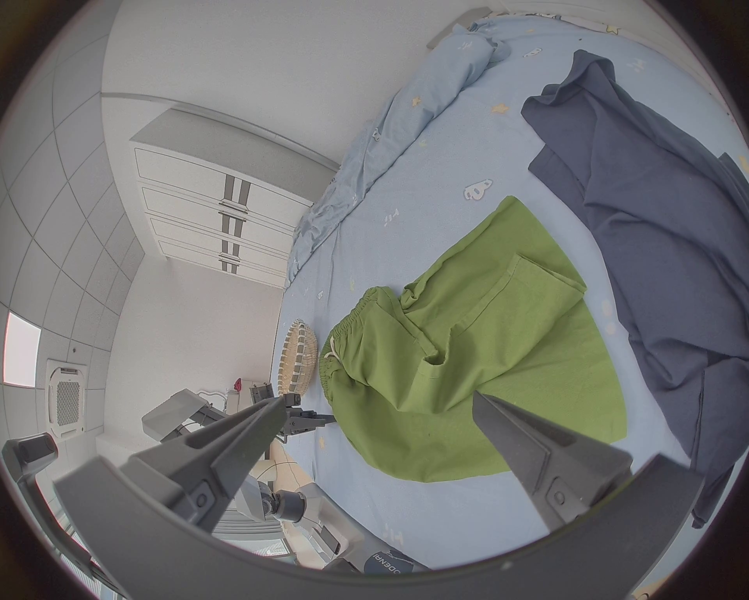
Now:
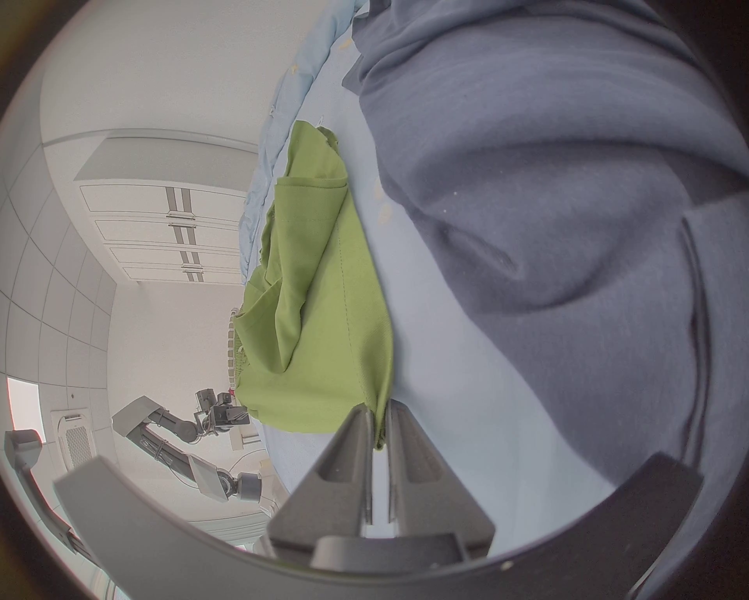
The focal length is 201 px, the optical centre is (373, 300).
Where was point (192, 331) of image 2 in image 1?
[213, 319]
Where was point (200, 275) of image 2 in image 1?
[235, 267]
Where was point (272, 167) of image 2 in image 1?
[367, 189]
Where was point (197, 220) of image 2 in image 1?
[249, 214]
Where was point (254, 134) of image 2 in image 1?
[322, 145]
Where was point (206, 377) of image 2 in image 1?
[221, 367]
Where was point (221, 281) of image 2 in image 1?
[254, 278]
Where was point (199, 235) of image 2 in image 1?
[246, 229]
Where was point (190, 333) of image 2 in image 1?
[210, 321]
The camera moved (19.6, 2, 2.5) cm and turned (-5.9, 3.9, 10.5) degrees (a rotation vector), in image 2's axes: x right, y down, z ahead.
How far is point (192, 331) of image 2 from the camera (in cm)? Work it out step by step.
Same point in image 1: (213, 319)
Lens distortion: too large to triangulate
Estimated depth ~ 218.7 cm
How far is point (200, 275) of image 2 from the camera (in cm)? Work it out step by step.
Same point in image 1: (235, 267)
Lens distortion: too large to triangulate
Estimated depth ~ 187.3 cm
